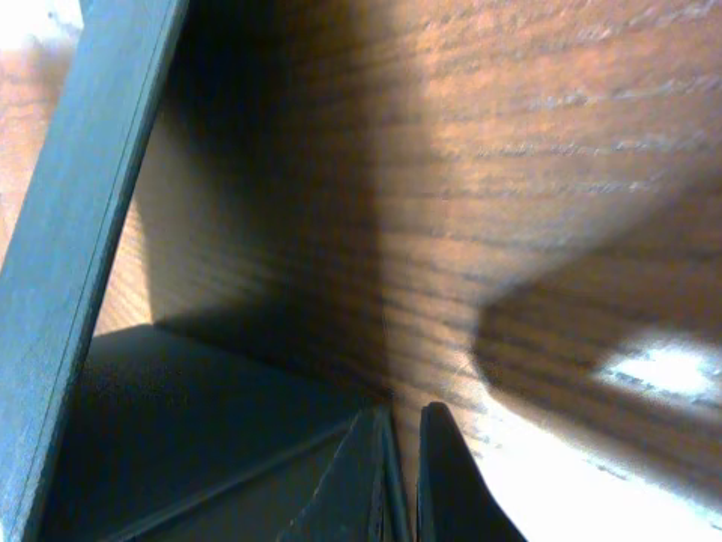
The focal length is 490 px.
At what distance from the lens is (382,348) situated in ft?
0.402

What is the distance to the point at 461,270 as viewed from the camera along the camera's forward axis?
0.319ft

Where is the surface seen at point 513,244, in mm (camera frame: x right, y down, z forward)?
(27, -5, 87)

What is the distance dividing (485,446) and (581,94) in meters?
0.071

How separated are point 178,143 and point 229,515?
141 millimetres

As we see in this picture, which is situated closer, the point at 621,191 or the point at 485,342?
the point at 621,191

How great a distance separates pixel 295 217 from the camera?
0.140 m

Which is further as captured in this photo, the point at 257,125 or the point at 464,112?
the point at 257,125

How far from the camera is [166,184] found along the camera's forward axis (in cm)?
21.3

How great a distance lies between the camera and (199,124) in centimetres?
17.5

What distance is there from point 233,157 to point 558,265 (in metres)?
0.115

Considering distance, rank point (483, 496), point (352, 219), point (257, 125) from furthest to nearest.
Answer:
point (257, 125)
point (352, 219)
point (483, 496)

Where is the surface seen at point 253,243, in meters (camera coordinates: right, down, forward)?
(-0.036, -0.009, 0.164)

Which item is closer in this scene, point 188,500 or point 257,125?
point 188,500

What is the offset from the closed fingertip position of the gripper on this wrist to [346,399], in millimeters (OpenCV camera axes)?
(-7, 1, 41)

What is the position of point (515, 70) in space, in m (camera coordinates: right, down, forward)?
(0.025, -0.033, 0.079)

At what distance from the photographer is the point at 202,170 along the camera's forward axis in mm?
181

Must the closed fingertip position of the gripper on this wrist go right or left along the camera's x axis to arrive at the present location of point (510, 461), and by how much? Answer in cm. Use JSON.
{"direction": "right", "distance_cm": 2.7}

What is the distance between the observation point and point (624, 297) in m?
0.074

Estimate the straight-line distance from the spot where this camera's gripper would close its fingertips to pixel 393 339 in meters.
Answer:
0.030

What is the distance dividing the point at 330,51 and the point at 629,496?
10.8 centimetres

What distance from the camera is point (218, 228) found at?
18.1 cm

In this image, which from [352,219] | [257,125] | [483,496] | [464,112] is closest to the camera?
[483,496]

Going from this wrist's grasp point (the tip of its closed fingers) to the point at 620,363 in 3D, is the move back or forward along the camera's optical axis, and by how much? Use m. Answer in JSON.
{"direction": "back", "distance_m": 0.019}

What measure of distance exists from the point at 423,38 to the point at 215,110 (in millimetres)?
93

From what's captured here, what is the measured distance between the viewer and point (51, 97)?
0.354 meters
